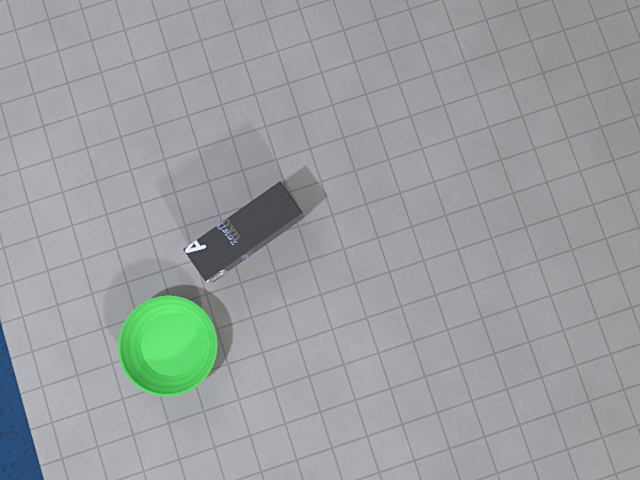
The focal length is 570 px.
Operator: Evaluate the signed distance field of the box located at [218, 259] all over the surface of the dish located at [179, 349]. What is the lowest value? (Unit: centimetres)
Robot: 1.9
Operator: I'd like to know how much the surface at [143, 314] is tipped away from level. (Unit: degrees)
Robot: 51
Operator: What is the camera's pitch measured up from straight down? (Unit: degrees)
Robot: 5
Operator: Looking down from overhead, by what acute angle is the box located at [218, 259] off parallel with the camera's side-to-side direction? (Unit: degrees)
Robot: 36
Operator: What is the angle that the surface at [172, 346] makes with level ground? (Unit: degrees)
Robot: 0
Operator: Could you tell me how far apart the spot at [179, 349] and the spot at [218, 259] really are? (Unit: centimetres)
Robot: 8.1
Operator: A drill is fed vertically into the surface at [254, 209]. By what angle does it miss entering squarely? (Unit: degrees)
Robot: 0
